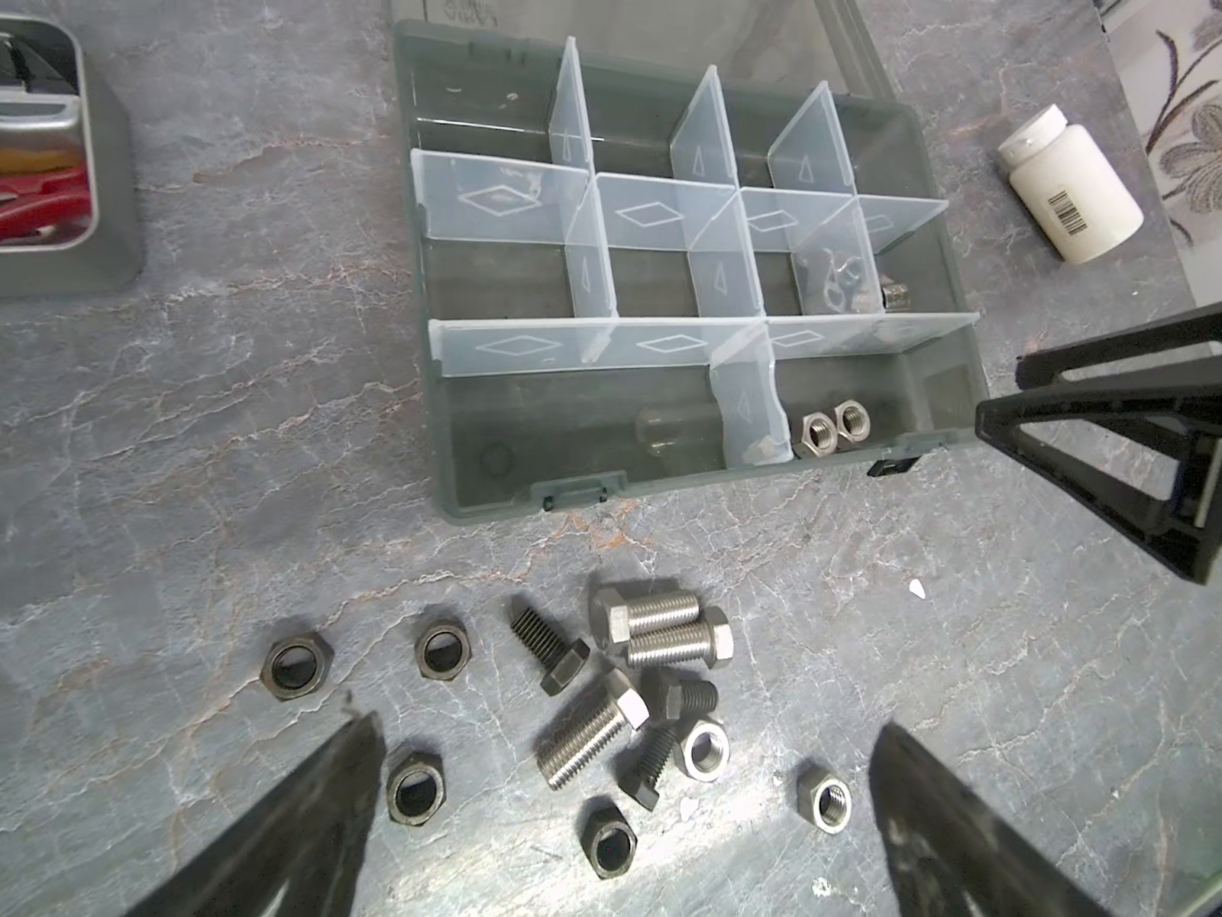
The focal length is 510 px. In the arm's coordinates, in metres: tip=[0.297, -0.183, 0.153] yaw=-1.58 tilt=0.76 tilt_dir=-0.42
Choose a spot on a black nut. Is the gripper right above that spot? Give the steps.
Black nut: pixel (611, 842)
Spot straight below the gripper: (507, 647)
Error right in the picture ≈ 0.047 m
Error up in the picture ≈ -0.077 m
Picture right, in the arm's axes = (cos(yaw), sin(yaw)) = (cos(-1.58), sin(-1.58)) = (-0.009, -1.000)
Picture up, in the arm's axes = (-sin(yaw), cos(yaw)) = (1.000, -0.009)
Move = error right · picture right + error up · picture up = 0.047 · (-0.009, -1.000) + (-0.077) · (1.000, -0.009) = (-0.077, -0.046) m
Goal = tip + move = (0.297, -0.183) + (-0.077, -0.046) = (0.220, -0.229) m
Length of the move = √((-0.077)² + (-0.046)²) = 0.090 m
Lined up (within 0.02 m)? 0.090 ≥ 0.02, so no
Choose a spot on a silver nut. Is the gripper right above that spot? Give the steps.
Silver nut: pixel (825, 800)
Spot straight below the gripper: (507, 647)
Error right in the picture ≈ 0.162 m
Error up in the picture ≈ -0.077 m
Picture right, in the arm's axes = (cos(yaw), sin(yaw)) = (cos(-1.58), sin(-1.58)) = (-0.009, -1.000)
Picture up, in the arm's axes = (-sin(yaw), cos(yaw)) = (1.000, -0.009)
Move = error right · picture right + error up · picture up = 0.162 · (-0.009, -1.000) + (-0.077) · (1.000, -0.009) = (-0.078, -0.161) m
Goal = tip + move = (0.297, -0.183) + (-0.078, -0.161) = (0.219, -0.344) m
Length of the move = √((-0.078)² + (-0.161)²) = 0.179 m
Lined up (within 0.02 m)? 0.179 ≥ 0.02, so no
